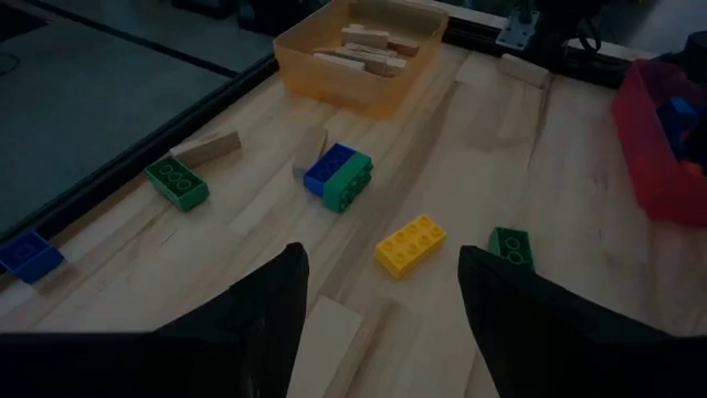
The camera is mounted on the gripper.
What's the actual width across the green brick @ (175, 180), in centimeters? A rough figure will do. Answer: 4 centimeters
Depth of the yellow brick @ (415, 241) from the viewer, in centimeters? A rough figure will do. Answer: 33 centimeters
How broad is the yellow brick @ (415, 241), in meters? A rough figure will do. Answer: 0.03 meters
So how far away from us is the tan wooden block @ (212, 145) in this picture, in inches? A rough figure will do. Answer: 16 inches
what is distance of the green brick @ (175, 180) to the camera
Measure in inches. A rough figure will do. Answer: 14 inches
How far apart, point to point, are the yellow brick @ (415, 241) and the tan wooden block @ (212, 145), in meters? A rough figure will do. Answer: 0.25 meters
